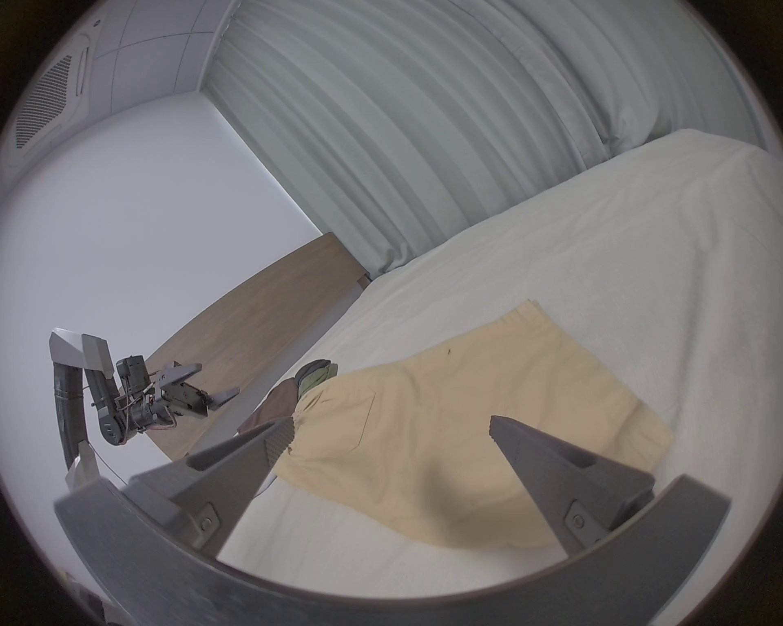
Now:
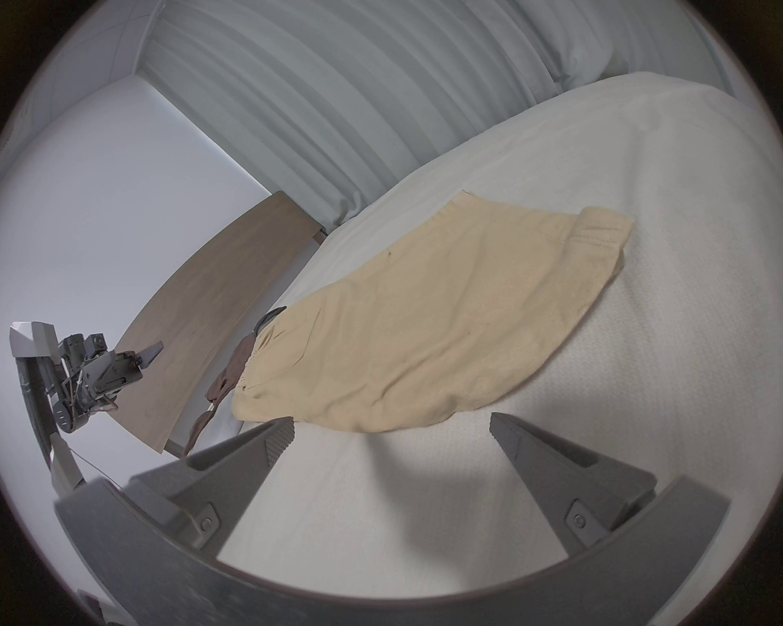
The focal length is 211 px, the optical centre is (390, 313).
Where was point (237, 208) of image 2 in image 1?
[289, 244]
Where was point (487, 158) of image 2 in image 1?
[546, 246]
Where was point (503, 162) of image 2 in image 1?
[565, 259]
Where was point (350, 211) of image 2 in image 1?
[396, 261]
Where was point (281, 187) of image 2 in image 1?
[332, 229]
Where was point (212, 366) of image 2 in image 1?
[243, 394]
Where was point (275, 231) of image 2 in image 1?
[321, 271]
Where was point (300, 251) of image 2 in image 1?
[343, 294]
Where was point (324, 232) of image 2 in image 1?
[369, 278]
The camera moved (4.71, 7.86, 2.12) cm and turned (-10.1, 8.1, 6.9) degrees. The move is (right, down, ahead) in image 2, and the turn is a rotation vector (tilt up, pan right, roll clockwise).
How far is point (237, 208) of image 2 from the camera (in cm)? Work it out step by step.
In image 1: (289, 244)
Lens distortion: too large to triangulate
Estimated depth ≈ 102.2 cm
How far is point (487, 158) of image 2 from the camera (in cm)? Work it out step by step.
In image 1: (546, 246)
Lens distortion: too large to triangulate
Estimated depth ≈ 34.6 cm
